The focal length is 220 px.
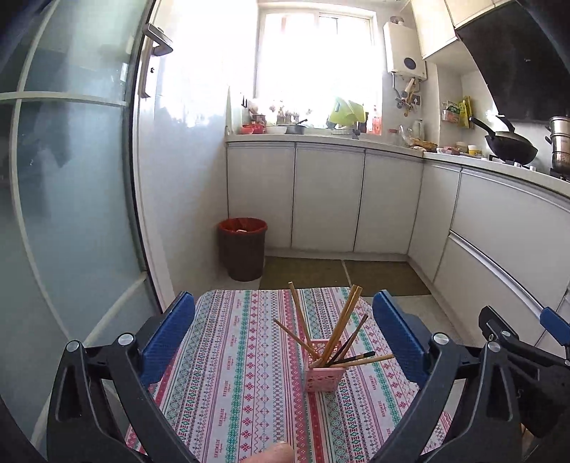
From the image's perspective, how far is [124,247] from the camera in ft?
1.172

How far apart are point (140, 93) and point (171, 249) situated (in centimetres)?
53.2

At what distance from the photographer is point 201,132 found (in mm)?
835

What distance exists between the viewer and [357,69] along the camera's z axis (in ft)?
4.661

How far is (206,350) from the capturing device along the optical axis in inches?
17.58

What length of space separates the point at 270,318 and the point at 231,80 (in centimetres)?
129.0

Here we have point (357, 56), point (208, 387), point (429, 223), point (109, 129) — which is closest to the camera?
point (109, 129)

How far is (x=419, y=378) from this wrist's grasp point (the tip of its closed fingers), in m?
0.091

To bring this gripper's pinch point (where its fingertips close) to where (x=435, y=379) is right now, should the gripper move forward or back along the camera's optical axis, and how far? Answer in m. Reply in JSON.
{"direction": "back", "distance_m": 0.086}

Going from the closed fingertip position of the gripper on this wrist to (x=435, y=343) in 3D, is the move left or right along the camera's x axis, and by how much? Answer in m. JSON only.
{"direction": "right", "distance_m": 0.057}

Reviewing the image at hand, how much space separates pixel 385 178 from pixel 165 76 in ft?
3.970

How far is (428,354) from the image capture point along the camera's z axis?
2.37 inches

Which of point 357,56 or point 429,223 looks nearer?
point 429,223

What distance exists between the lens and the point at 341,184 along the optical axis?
122.2 cm

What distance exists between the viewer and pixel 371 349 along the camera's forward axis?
0.459 m

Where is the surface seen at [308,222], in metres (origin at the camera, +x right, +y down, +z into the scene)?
(0.141, -0.063, 1.324)

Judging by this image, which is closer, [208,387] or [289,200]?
[208,387]

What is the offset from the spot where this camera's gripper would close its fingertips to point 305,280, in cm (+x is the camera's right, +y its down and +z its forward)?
(11.3, 23.2, 108.7)

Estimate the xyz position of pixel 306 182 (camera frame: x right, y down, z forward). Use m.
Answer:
(0.125, -0.289, 1.232)

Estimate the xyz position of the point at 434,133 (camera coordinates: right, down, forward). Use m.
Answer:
(1.156, -0.771, 1.287)

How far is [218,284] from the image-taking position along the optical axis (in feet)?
3.772

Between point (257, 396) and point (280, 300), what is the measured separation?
322mm

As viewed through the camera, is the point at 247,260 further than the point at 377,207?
No

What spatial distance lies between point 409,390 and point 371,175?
112.0 centimetres

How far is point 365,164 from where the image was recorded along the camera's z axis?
45.91 inches

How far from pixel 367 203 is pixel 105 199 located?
4.139ft

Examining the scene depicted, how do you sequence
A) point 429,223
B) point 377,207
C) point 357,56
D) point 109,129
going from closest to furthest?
point 109,129, point 429,223, point 377,207, point 357,56
